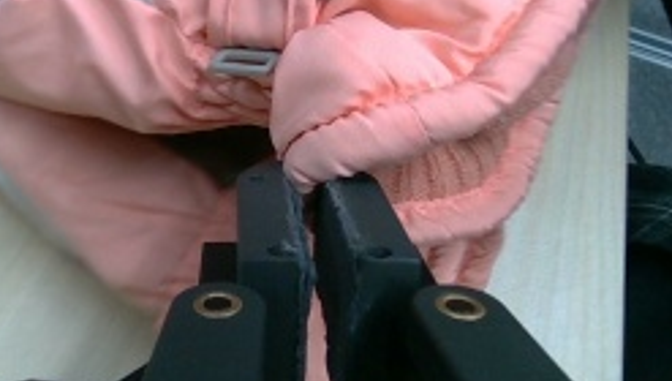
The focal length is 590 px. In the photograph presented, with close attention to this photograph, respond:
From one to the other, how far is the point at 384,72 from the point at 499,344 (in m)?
0.05

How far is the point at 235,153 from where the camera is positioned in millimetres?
197

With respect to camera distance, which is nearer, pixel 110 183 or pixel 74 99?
pixel 74 99

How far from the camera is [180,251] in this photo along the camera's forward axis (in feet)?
0.58

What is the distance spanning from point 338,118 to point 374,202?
0.057 feet

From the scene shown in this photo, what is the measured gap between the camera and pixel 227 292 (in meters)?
0.07

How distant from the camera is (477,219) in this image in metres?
0.13

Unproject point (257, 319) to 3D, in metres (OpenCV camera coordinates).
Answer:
(-0.009, 0.015, 0.068)

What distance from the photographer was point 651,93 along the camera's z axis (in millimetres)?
1152

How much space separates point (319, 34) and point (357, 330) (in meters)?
0.06

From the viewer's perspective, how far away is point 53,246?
184mm

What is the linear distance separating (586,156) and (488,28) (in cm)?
16.1

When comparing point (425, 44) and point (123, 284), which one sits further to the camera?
point (123, 284)

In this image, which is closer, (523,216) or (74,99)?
(74,99)

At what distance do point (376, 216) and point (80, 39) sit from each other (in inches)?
3.49

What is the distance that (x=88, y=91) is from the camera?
146 millimetres

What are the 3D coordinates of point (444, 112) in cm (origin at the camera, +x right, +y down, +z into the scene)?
(1.8, -1.3, 10.1)

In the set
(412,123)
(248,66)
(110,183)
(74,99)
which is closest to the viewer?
(412,123)

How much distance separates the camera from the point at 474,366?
6.4 centimetres

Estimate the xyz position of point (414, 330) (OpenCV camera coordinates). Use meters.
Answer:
(0.009, 0.017, 0.072)

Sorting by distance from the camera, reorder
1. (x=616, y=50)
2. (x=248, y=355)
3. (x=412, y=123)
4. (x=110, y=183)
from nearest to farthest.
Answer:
(x=248, y=355) → (x=412, y=123) → (x=110, y=183) → (x=616, y=50)

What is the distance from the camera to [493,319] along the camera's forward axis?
0.236ft

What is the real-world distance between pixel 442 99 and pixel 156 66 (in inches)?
2.66
